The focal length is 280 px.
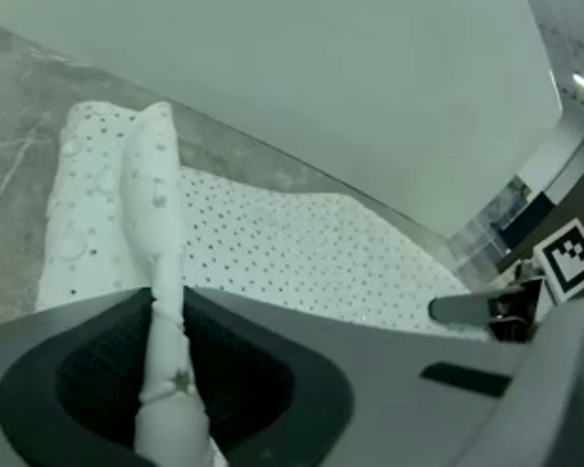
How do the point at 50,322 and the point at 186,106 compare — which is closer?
the point at 50,322

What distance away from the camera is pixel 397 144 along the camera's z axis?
61.7cm

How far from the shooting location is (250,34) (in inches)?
13.68

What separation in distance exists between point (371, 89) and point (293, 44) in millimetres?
175

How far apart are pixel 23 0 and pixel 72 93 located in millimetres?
184

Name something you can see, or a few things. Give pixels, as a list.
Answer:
- mat (278,241)

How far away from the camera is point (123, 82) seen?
1.040 ft

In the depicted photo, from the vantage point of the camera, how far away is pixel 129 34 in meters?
0.280

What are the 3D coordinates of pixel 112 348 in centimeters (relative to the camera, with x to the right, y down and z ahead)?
(-5.0, 3.8, 7.5)

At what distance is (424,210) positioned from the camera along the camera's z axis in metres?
0.847

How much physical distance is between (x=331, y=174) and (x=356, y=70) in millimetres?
224

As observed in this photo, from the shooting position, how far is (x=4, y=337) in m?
0.053

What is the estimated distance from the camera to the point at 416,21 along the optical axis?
1.365 ft

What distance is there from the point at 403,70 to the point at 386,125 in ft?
0.368

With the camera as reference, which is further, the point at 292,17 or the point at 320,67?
the point at 320,67

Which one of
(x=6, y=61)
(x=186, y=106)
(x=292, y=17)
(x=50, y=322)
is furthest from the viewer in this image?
(x=186, y=106)

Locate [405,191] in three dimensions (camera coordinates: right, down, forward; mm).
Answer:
(284, -92, 751)

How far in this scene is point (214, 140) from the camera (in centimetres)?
39.0
